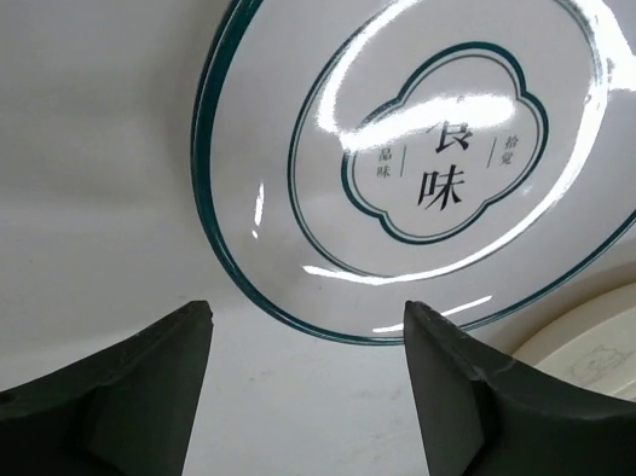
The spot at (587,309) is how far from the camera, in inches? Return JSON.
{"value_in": 10.6}
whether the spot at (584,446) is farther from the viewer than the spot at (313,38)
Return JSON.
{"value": false}
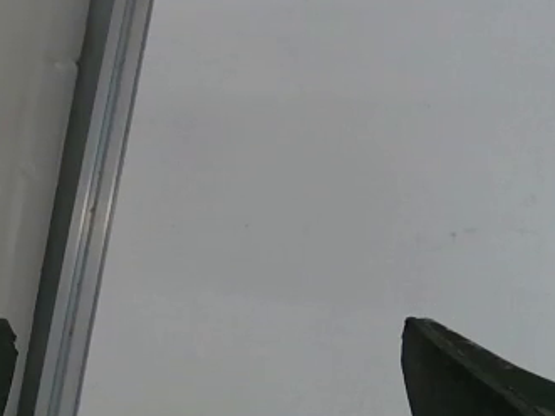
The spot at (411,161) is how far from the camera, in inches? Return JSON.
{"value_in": 13.6}
